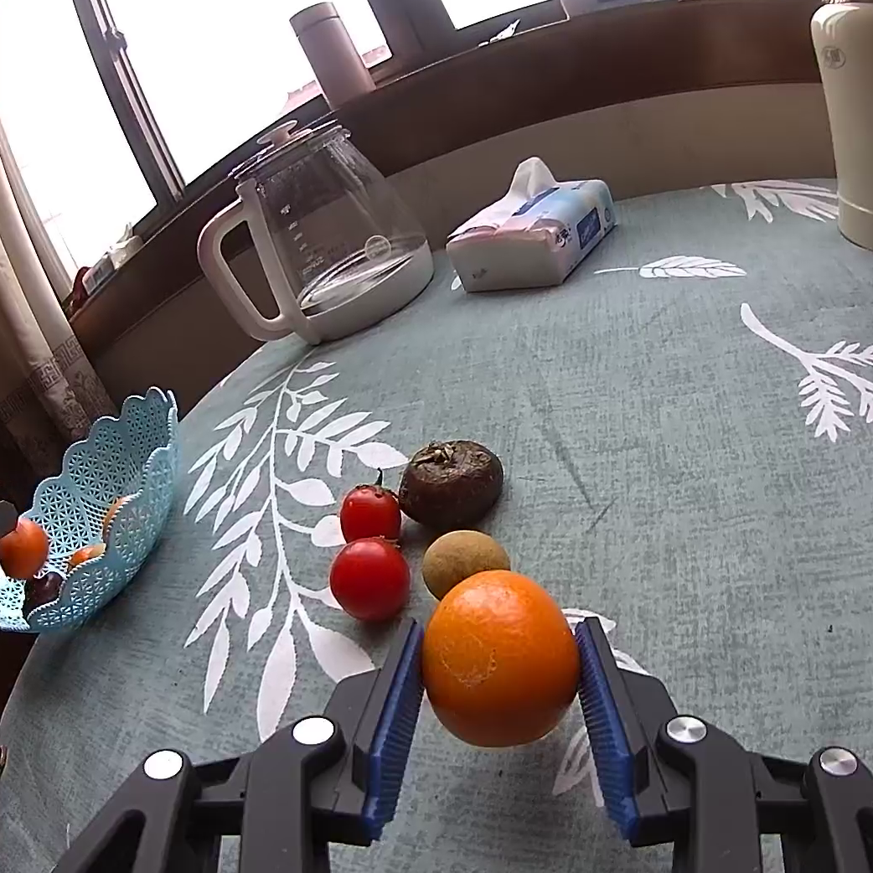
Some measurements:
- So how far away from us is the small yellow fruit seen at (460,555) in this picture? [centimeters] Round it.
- 16 centimeters.
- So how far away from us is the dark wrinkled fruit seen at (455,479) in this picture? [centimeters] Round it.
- 20 centimeters.
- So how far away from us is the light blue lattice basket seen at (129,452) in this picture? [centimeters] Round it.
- 35 centimeters.
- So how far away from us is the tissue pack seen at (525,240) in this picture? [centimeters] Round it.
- 33 centimeters.
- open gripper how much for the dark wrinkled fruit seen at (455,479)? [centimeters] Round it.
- 4 centimeters.
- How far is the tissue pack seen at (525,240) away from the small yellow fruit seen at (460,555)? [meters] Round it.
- 0.26 meters.
